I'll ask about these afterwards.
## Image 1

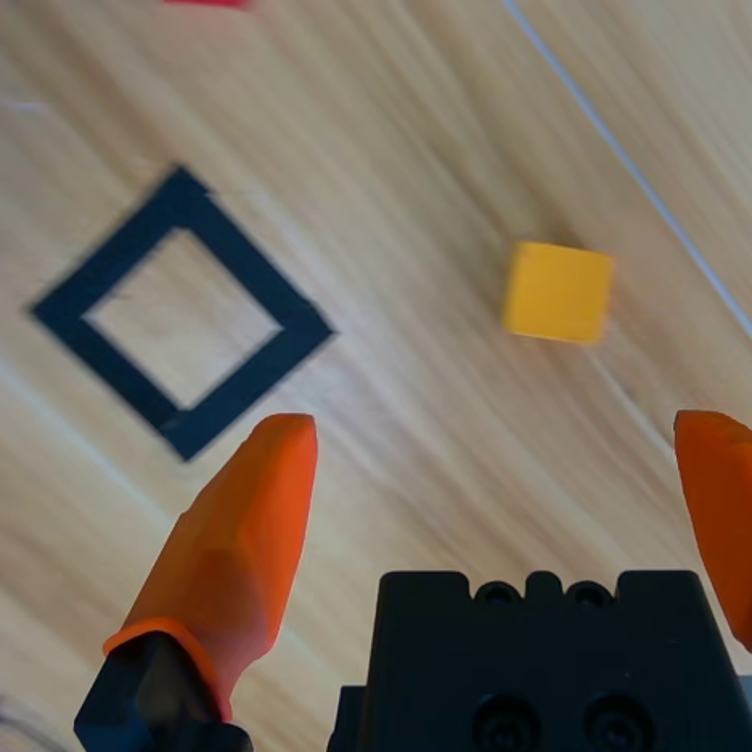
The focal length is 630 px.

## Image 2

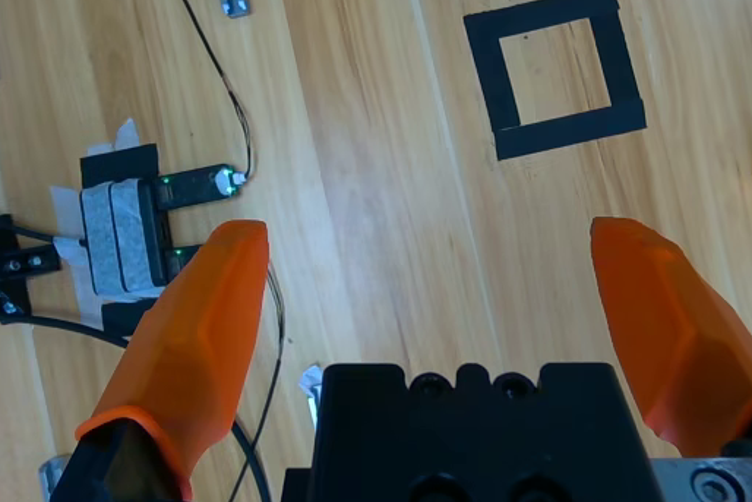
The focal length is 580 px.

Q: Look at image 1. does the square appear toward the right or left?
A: Left.
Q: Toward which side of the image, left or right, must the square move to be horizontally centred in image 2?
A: Left.
